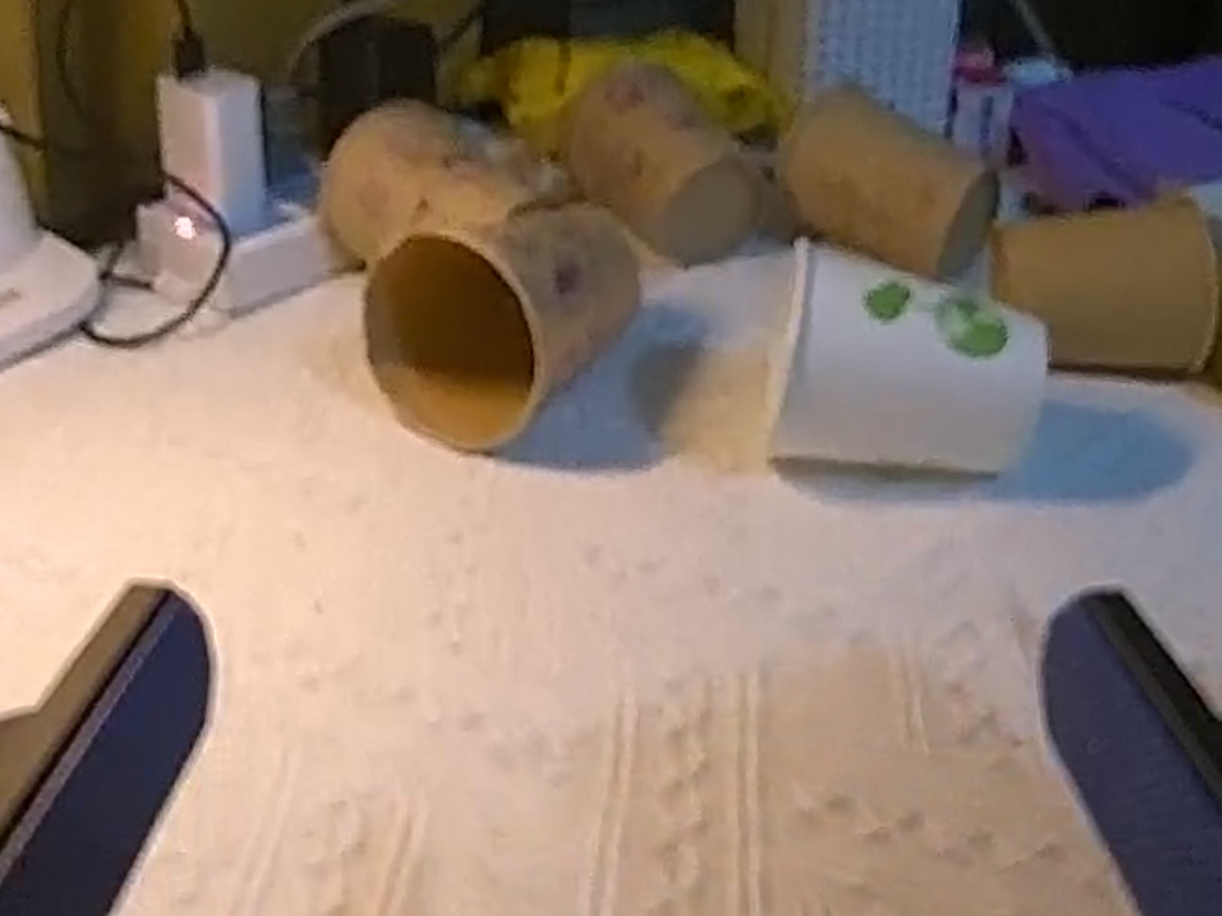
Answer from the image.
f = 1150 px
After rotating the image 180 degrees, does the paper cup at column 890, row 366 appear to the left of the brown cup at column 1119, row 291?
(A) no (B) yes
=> (A)
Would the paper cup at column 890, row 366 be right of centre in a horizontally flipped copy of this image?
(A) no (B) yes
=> (A)
